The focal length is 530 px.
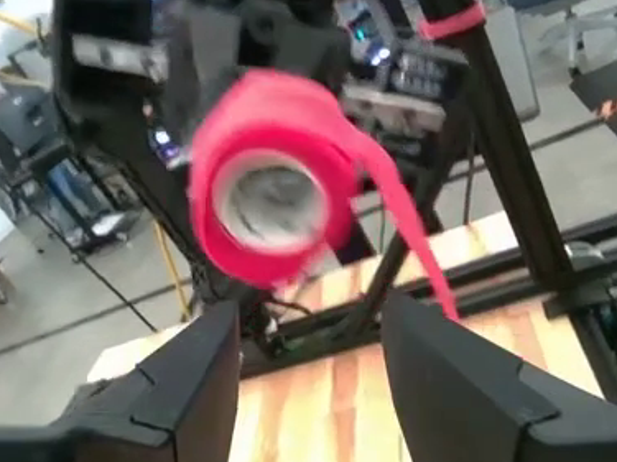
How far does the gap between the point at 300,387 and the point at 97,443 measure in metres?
0.642

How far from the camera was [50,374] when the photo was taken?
3121mm

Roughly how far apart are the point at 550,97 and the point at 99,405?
2.944 metres

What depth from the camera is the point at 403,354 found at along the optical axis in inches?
3.69

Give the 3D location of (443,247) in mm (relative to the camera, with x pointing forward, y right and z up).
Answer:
(740, 181, -22)

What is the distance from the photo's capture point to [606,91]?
8.113 ft

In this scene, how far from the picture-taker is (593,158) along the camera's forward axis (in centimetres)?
212.4

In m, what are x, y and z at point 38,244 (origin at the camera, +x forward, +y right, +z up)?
(5.288, -2.796, -0.136)

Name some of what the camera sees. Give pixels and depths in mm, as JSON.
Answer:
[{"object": "roll", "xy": [267, 181], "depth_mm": 144}]

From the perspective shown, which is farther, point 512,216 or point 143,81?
point 512,216

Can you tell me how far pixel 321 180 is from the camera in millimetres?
140

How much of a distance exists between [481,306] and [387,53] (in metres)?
0.422

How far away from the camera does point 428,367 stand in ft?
0.274

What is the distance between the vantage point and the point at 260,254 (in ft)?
0.509

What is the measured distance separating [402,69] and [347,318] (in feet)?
1.496

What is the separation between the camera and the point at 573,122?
7.876ft

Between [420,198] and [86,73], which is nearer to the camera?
[86,73]

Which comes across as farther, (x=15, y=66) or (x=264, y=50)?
(x=15, y=66)
